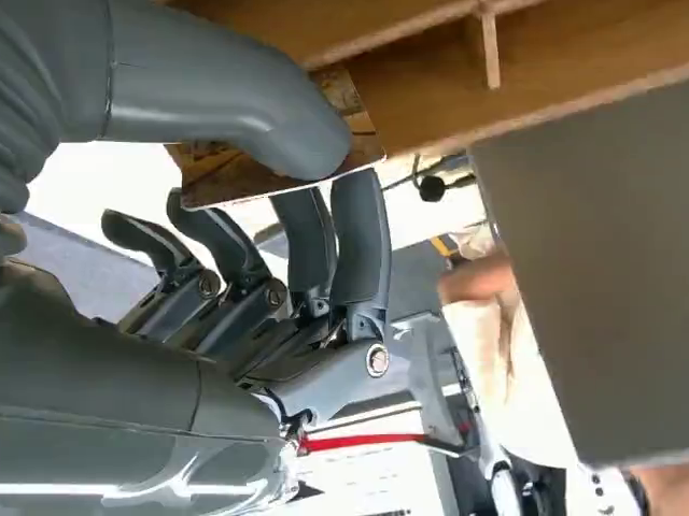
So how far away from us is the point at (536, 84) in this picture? 5.8 in
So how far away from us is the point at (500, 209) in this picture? 11.0 in
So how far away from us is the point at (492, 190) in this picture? 11.4 in
